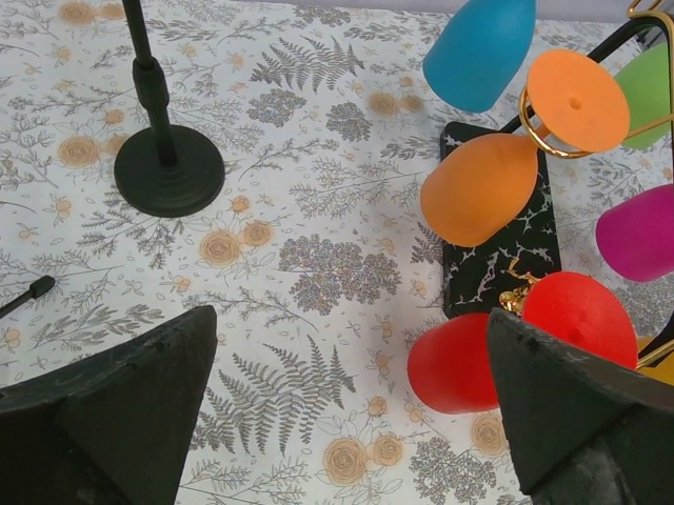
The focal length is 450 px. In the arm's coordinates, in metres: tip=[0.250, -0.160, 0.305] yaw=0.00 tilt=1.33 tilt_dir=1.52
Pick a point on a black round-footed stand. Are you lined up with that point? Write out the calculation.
Black round-footed stand: pixel (169, 174)
Going straight down, the gripper lands at: (275, 415)
Offset right in the picture ~ -0.128 m
Offset up in the picture ~ 0.230 m
Picture right, in the arm's axes = (cos(yaw), sin(yaw)) = (cos(0.00), sin(0.00)) = (1.000, 0.000)
Picture up, in the arm's axes = (-sin(yaw), cos(yaw)) = (0.000, 1.000)
Move = offset right * picture right + offset up * picture up = -0.128 * (1.000, 0.000) + 0.230 * (0.000, 1.000) = (-0.128, 0.230) m
New position = tip + move = (0.250, -0.160) + (-0.128, 0.230) = (0.122, 0.070) m
Distance to move = sqrt((-0.128)**2 + 0.230**2) = 0.263 m
Lined up (within 0.02 m)? 0.263 >= 0.02, so no
